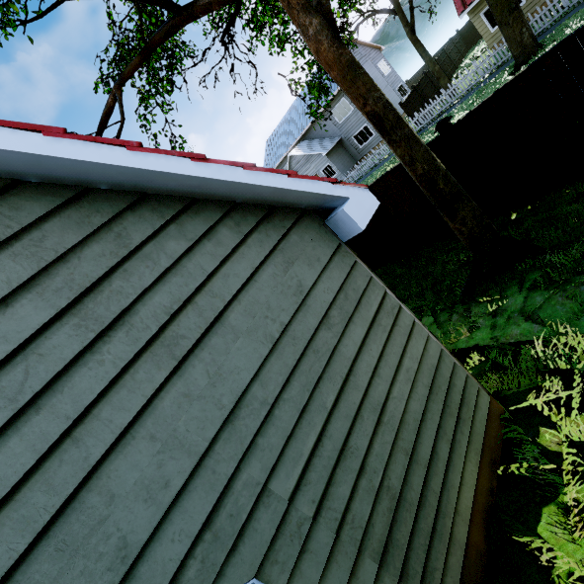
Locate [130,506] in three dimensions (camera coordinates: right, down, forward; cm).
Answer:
(-93, 124, 186)

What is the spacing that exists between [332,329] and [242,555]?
1.75 meters

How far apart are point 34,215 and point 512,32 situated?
1974 centimetres

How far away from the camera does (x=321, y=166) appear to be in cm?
3060

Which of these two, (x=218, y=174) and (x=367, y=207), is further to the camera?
(x=367, y=207)

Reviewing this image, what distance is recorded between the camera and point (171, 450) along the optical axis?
203cm

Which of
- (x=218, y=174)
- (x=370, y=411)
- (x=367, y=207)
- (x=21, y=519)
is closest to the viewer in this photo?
(x=21, y=519)

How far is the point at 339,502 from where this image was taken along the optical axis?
8.28 ft

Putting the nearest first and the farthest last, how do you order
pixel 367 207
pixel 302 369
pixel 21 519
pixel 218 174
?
1. pixel 21 519
2. pixel 218 174
3. pixel 302 369
4. pixel 367 207

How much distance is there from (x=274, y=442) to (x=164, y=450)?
2.53ft

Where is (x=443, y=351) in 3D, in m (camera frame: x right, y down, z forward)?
(1.77, 0.69, 3.70)

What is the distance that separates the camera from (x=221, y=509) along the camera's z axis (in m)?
2.09

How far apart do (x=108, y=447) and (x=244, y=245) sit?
169cm

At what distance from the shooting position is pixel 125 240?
2218 mm

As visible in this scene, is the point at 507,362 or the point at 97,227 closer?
the point at 97,227

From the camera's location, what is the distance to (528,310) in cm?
481

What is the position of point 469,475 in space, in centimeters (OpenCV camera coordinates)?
(189, 195, 337)

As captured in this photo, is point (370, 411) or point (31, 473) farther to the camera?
point (370, 411)

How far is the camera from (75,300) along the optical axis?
6.52 feet

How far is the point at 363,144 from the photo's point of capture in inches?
1186

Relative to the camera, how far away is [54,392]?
1.82m

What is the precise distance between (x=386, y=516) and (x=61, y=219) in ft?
11.1

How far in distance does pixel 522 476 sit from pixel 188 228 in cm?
431
